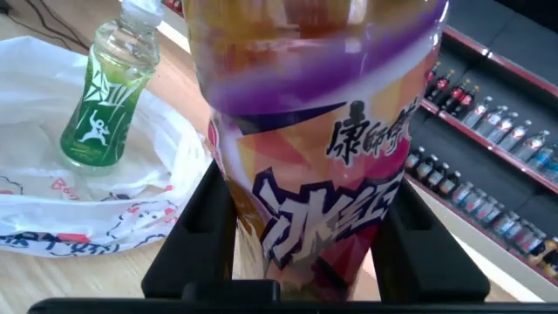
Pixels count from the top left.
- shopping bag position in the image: <51, 209>
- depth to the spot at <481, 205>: 1.680 m
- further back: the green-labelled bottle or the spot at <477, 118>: The spot at <477, 118>
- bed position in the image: Bed not found
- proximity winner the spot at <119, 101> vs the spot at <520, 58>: The spot at <119, 101>
